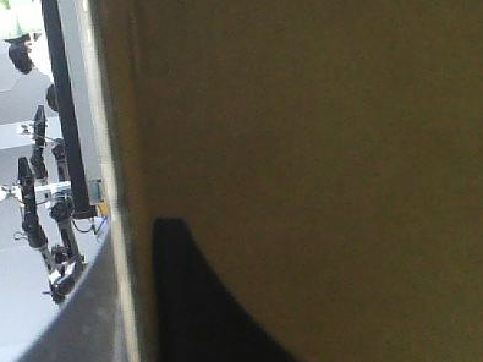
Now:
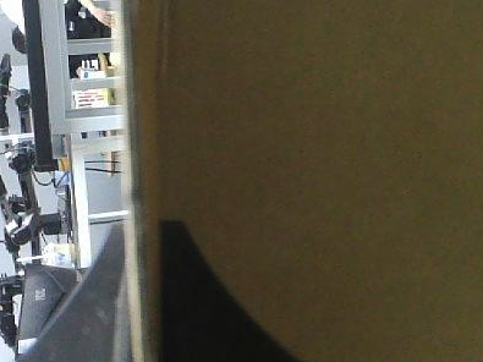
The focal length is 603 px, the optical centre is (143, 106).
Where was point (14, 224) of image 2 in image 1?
[57, 274]
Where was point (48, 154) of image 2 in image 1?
[85, 201]
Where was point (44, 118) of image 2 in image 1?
[78, 164]
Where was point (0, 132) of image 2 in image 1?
[39, 183]
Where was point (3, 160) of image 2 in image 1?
[42, 210]
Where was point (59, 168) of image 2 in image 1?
[97, 214]
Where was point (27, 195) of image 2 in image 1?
[68, 243]
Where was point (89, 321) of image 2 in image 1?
on the gripper
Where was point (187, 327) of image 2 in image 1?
on the gripper
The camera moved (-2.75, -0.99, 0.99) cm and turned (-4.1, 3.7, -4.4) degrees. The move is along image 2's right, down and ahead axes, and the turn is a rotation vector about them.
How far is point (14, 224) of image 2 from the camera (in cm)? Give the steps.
Same point in image 1: (57, 274)
Lens distortion: small
With the camera's turn undone = (57, 274) rotated by (4.1, -3.7, 4.4) degrees = (8, 222)
Shift in x = 8 - 14 = -6 px, too small to triangulate
Depth by eye ~ 243.8 cm
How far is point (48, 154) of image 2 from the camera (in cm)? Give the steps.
Same point in image 1: (85, 201)
Lens distortion: small
With the camera's turn undone = (85, 201) rotated by (4.1, -3.7, 4.4) degrees = (41, 152)
Shift in x = 41 - 48 = -7 px, too small to triangulate
Depth by eye ~ 210.0 cm
